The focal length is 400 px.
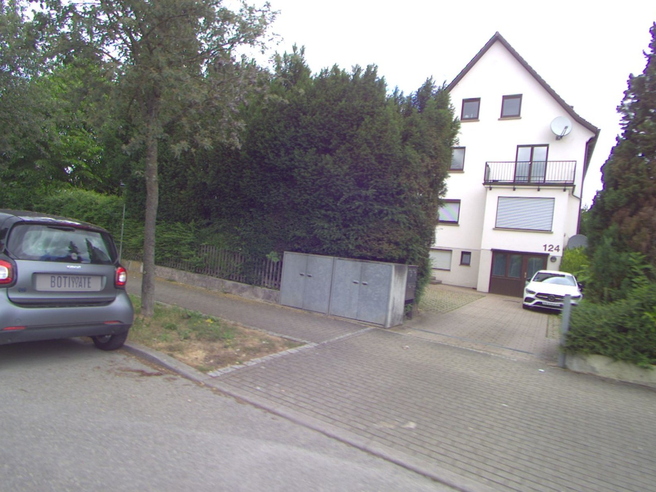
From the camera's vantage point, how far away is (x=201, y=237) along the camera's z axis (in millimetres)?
11073

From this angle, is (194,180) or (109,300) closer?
(109,300)

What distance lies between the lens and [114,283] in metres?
4.87

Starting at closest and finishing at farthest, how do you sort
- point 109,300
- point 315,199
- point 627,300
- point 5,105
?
point 109,300, point 627,300, point 315,199, point 5,105

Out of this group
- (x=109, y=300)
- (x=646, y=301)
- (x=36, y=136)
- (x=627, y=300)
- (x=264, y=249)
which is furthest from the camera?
(x=36, y=136)

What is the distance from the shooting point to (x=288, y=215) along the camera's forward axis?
31.4 ft

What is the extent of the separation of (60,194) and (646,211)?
58.8ft

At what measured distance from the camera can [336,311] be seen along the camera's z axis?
8.62 metres

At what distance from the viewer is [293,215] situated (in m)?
9.50

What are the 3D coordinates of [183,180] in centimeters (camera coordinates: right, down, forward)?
(-391, -170, 1104)

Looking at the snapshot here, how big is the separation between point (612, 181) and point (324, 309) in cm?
598

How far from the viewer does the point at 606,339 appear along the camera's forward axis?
19.9ft

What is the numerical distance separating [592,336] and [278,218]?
6.70m

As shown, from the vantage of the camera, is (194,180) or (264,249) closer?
(264,249)

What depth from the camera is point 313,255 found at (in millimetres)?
9061

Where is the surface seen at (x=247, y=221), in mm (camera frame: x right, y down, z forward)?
(-2053, -604, 10293)

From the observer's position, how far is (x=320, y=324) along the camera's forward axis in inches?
310

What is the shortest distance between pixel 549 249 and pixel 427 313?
10.9m

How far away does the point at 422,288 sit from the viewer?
32.5ft

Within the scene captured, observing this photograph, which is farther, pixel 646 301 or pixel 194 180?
pixel 194 180

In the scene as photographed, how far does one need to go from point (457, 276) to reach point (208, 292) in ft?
50.1

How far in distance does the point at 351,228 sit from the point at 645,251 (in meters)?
5.32

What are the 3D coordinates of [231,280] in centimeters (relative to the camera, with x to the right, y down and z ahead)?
(-249, 85, 1051)
